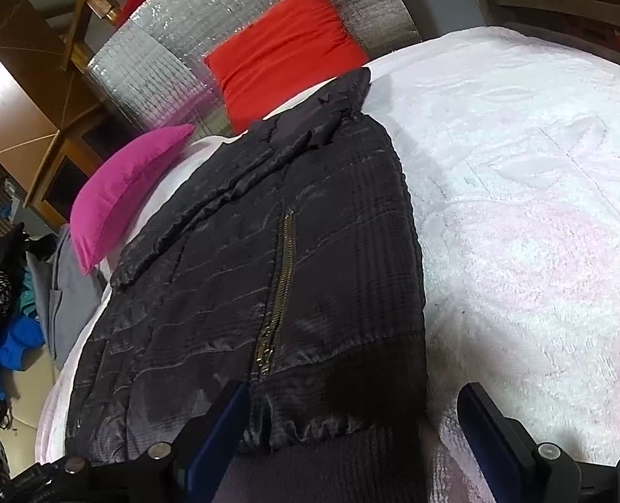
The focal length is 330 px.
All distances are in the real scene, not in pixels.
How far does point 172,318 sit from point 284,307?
145mm

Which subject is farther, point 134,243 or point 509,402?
point 134,243

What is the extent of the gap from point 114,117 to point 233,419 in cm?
128.7

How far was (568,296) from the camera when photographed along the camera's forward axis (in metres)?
0.113

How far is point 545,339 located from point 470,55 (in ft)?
1.444

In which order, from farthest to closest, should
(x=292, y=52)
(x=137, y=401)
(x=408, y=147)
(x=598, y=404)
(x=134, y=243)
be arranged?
(x=292, y=52) > (x=134, y=243) > (x=408, y=147) > (x=137, y=401) > (x=598, y=404)

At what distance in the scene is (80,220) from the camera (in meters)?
0.616

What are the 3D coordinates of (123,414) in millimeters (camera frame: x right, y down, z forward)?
(-172, 135, 228)

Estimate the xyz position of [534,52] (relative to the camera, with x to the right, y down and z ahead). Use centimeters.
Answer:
(27.9, -28.3, 29.6)

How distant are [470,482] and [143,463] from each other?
0.369ft

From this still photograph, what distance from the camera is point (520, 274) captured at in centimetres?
13.5

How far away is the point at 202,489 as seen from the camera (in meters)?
0.066

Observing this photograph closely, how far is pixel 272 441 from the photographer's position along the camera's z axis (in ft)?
0.429

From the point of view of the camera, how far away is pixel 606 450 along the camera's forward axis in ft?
0.206

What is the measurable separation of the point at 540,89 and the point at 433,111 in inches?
4.59

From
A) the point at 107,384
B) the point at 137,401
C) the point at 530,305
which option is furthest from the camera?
the point at 107,384

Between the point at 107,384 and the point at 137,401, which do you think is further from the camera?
the point at 107,384

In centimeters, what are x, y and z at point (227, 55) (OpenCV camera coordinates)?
(-26.4, -60.1, 83.9)

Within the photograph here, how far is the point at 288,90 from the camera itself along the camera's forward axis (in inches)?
29.65

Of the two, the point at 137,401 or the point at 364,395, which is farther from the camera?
the point at 137,401

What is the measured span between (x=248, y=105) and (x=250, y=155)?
19.57 inches

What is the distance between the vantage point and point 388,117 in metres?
0.331

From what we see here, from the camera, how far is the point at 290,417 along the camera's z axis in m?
0.129
